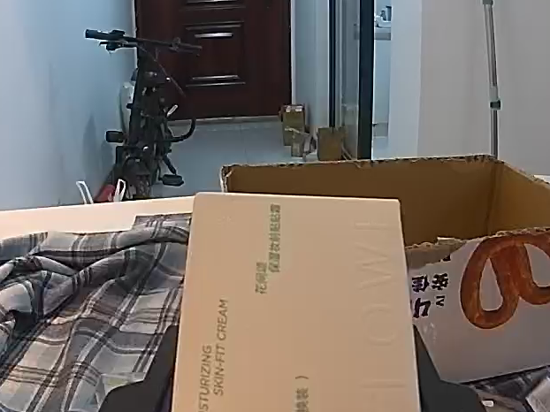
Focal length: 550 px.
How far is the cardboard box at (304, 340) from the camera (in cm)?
9.4
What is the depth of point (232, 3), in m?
3.971
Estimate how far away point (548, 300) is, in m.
0.277
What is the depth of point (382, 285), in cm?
9.7
